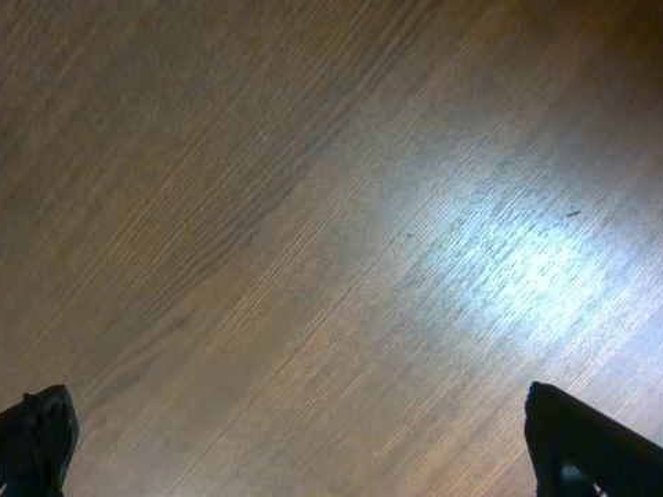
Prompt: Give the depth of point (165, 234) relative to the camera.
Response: Its depth is about 27.8 cm.

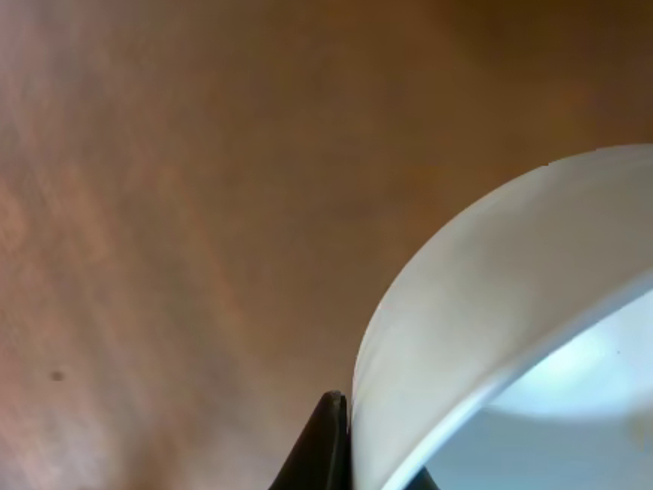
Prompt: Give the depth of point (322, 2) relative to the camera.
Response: Its depth is about 18.3 cm.

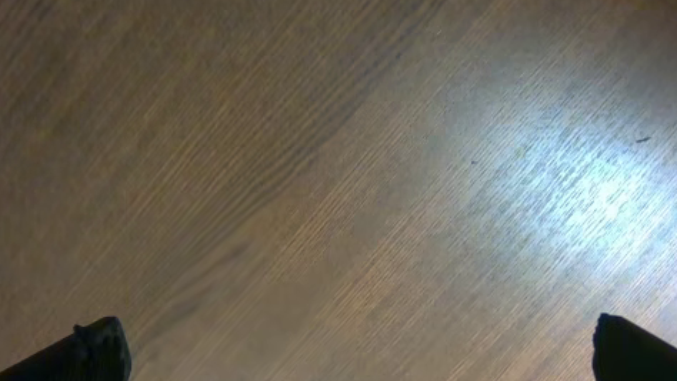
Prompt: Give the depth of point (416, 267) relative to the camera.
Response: Its depth is about 32.3 cm.

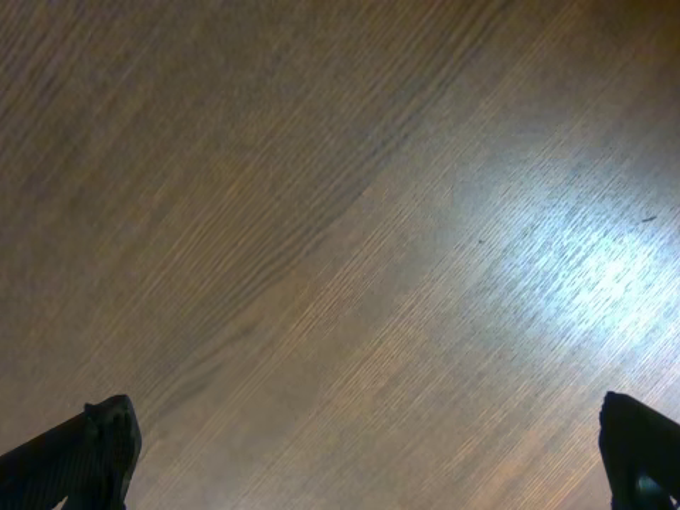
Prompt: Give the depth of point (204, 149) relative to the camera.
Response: Its depth is about 27.6 cm.

